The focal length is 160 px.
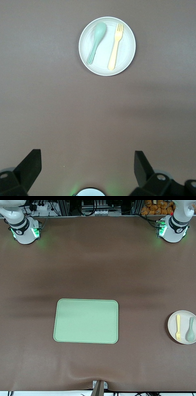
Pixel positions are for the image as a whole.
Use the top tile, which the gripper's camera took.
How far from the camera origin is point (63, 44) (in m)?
0.586

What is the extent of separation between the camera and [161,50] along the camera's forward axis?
0.571 m

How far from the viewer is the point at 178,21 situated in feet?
1.799

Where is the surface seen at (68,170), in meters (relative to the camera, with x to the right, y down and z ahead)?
(-0.129, 0.321, 0.694)

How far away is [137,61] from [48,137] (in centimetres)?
47.2

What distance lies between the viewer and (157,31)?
559 mm

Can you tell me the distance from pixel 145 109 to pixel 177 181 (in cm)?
35.8

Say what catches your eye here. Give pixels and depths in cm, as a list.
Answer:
- plate (105, 57): 58.7 cm

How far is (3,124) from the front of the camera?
0.665 m

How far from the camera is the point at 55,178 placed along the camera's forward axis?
70.7 centimetres

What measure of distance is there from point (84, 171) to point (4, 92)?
0.474 meters

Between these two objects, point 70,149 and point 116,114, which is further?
point 70,149

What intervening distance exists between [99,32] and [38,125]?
438mm

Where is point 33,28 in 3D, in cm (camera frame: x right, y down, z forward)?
(-23.8, -25.4, 58.0)

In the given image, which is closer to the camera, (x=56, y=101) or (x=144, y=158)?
(x=144, y=158)

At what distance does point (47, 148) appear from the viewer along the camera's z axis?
0.677 m

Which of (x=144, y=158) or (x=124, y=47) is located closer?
(x=144, y=158)

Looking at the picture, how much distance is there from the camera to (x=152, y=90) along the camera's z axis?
0.603 metres
